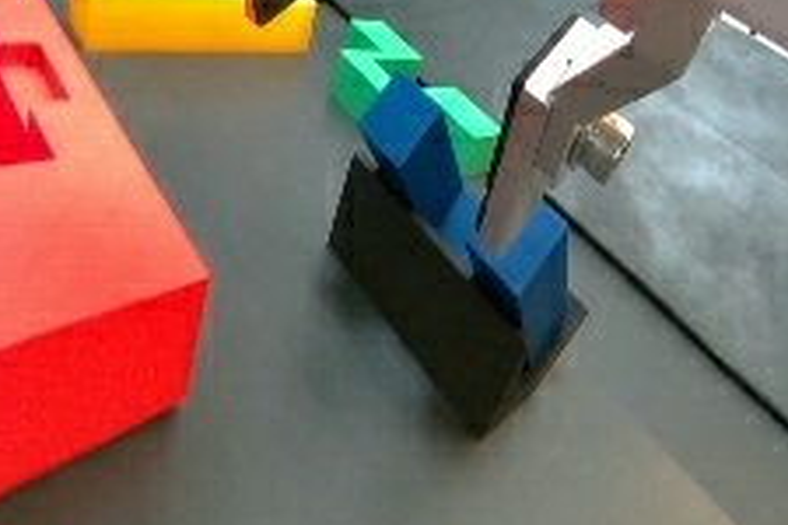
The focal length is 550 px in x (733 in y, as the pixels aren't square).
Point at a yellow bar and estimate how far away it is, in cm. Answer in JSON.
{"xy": [117, 5], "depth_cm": 37.4}
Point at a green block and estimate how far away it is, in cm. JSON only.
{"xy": [474, 131], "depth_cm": 43.9}
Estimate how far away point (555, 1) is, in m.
0.532
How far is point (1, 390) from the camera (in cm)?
15.3
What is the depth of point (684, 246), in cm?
42.0
